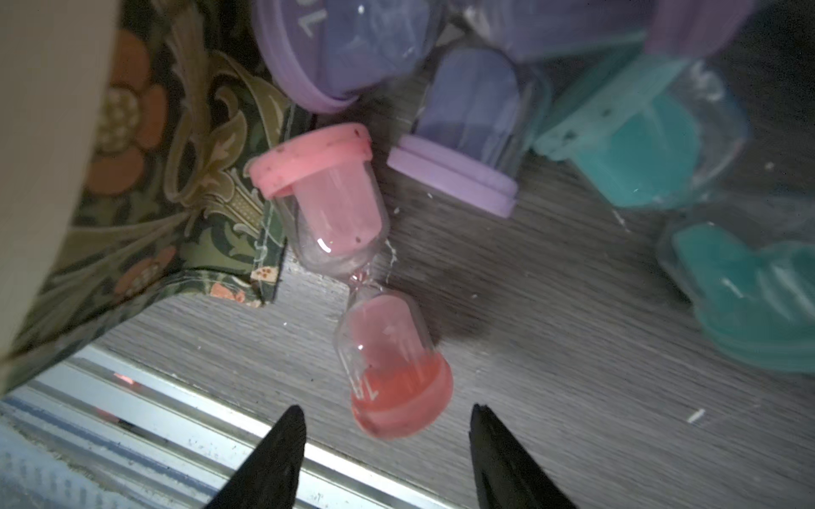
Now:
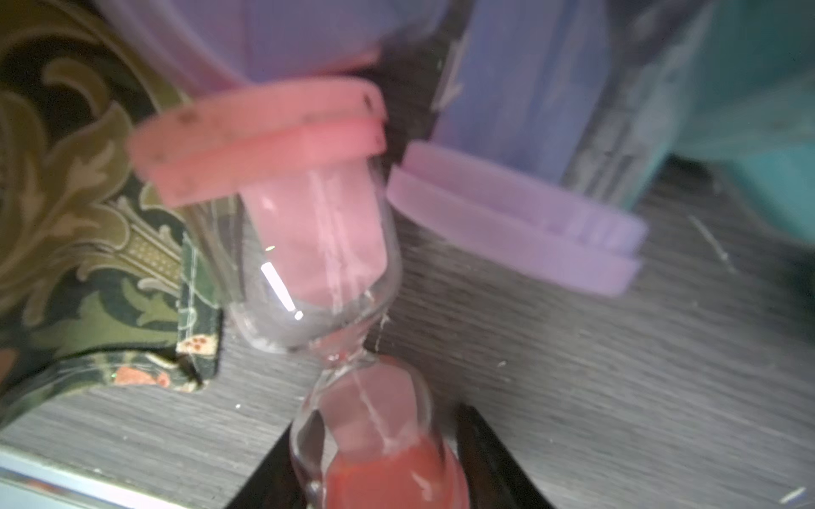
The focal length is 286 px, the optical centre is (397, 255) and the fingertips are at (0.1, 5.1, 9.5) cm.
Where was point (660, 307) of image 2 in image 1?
[582, 256]
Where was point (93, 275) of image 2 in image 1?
[210, 216]
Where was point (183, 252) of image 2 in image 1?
[264, 207]
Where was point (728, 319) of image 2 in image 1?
[629, 267]
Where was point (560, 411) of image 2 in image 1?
[517, 336]
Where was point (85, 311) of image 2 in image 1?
[202, 240]
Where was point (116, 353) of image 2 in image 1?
[214, 273]
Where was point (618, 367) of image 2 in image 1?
[556, 302]
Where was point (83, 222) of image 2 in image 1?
[212, 181]
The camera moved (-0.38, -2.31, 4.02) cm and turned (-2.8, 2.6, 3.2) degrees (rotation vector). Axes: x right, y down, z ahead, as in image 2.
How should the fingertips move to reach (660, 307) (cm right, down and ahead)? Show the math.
Match in image 1: (582, 256)
Lens distortion: small
Corrected for the turn = (582, 256) rotated by (2.8, -2.6, -3.2) degrees = (564, 232)
Shift in x = 564 − 660 = -96 px
Pixels from centre = 564 − 397 = 167 px
Depth = (focal length × move right − pixels from centre × move ahead) ÷ shift = (286 × (-0.38) − 167 × 4.02) ÷ (-96) = (-108.68 − 671.34) ÷ (-96) = -780.02 ÷ (-96) = 8.1 cm
Right of the camera = (x − centre x) × depth ÷ focal length = (660 − 397) × 8.1 ÷ 286 = 7.4 cm
Down from the camera = (y − centre y) × depth ÷ focal length = (307 − 255) × 8.1 ÷ 286 = 1.5 cm
Offset = (right, down, depth) − fingertips = (7.4, 1.5, 8.1) − (0.1, 5.1, 9.5) = (7.3, -3.6, -1.4) cm
Between the fingers? no
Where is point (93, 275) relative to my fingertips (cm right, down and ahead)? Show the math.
Match in image 1: (210, 216)
Lens distortion: small
Corrected for the turn = (210, 216) rotated by (2.8, -2.6, -3.2) degrees = (187, 212)
Shift in x = 187 − 93 = 94 px
Pixels from centre = 187 − 397 = -210 px
Depth = (focal length × move right − pixels from centre × move ahead) ÷ shift = (286 × (-0.38) − (-210) × 4.02) ÷ 94 = (-108.68 − (-844.2)) ÷ 94 = 735.52 ÷ 94 = 7.8 cm
Right of the camera = (x − centre x) × depth ÷ focal length = (93 − 397) × 7.8 ÷ 286 = -8.3 cm
Down from the camera = (y − centre y) × depth ÷ focal length = (275 − 255) × 7.8 ÷ 286 = 0.5 cm
Offset = (right, down, depth) − fingertips = (-8.3, 0.5, 7.8) − (0.1, 5.1, 9.5) = (-8.4, -4.6, -1.7) cm
Between the fingers? no
